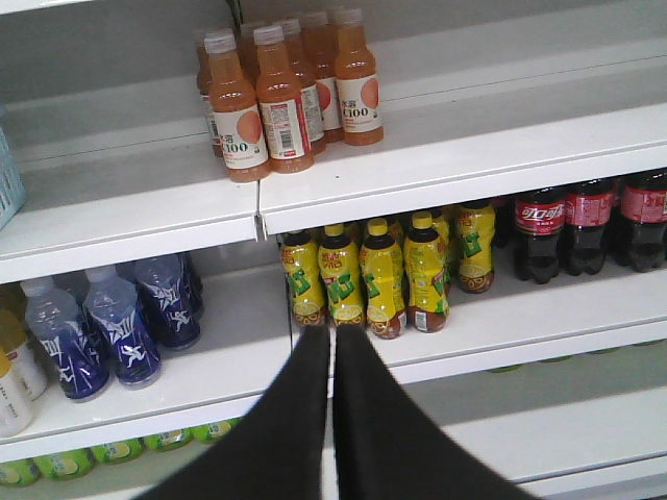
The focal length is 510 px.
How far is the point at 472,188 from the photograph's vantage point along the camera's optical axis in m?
0.663

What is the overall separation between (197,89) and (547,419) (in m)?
0.881

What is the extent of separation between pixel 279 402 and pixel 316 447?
0.041 feet

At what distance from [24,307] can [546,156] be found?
826 millimetres

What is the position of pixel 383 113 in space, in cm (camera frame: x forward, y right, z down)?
(95.4, 9.6, -22.3)

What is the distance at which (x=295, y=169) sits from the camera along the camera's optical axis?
75.5 centimetres

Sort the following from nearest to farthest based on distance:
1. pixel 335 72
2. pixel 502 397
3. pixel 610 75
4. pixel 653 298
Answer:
pixel 335 72
pixel 653 298
pixel 610 75
pixel 502 397

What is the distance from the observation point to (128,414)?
79.0 cm

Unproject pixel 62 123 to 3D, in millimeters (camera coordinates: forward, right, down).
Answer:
(911, -470, -193)

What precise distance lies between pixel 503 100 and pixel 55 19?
0.757 m

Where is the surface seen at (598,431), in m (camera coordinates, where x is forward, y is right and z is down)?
(0.937, 0.482, 0.358)

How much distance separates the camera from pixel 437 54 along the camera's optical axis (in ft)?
3.029

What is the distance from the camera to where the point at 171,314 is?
875mm

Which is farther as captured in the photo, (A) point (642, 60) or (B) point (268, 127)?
(A) point (642, 60)

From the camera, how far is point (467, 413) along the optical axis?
3.309ft

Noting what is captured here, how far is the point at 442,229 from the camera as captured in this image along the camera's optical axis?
0.808 m

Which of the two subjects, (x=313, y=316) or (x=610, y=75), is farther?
(x=610, y=75)

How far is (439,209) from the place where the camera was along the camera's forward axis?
2.691 feet

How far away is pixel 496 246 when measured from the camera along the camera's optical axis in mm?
1011

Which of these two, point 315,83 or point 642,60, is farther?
point 642,60

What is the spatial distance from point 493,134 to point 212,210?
1.406 feet

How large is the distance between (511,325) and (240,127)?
1.733ft

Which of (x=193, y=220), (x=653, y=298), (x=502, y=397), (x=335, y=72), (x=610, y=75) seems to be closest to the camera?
(x=193, y=220)
